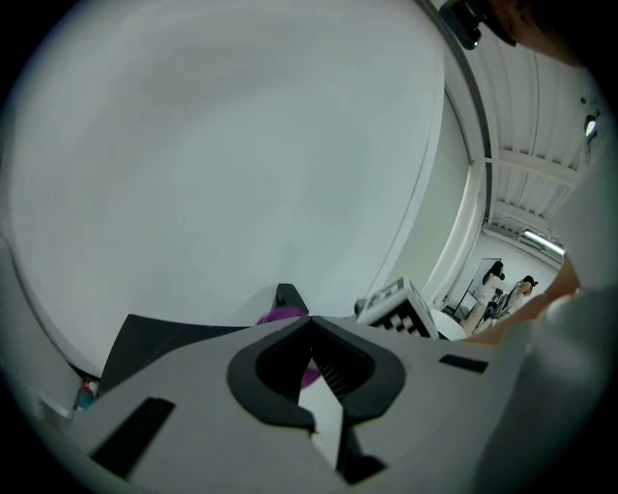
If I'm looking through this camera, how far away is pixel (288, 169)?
about 11.1 in
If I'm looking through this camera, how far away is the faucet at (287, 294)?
about 12.5 in
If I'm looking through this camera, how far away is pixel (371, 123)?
about 12.1 in
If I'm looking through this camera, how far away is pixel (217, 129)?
about 7.7 in
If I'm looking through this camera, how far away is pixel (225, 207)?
about 10.2 in
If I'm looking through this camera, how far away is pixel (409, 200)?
about 19.2 in
